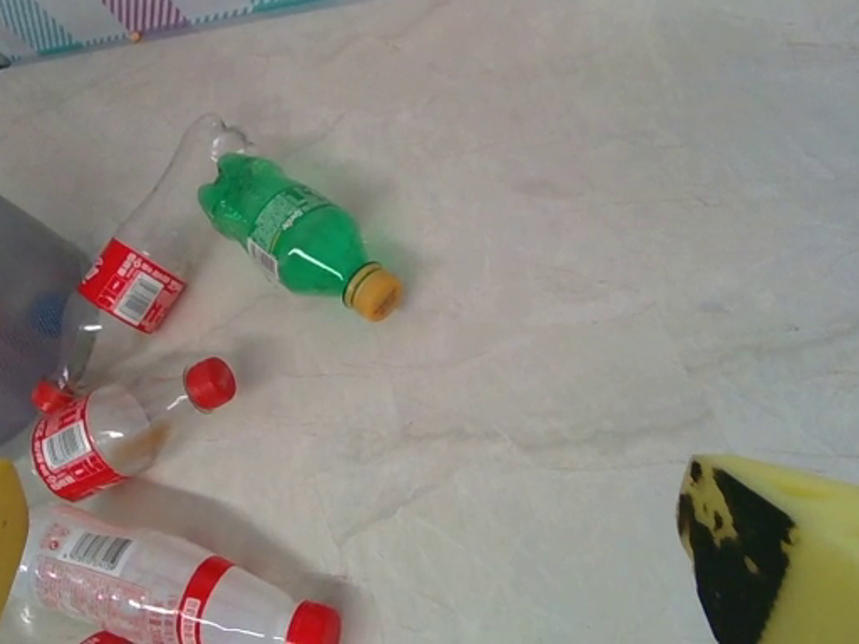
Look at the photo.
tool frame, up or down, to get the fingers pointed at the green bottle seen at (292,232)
Move the gripper down.
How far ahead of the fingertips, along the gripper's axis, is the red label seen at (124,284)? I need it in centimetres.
32.5 centimetres.
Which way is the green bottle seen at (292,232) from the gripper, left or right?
Left.
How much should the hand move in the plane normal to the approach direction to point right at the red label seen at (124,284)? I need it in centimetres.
Move the gripper 15.0 centimetres to the left and 15.2 centimetres down.
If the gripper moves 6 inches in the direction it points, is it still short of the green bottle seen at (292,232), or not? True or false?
True.
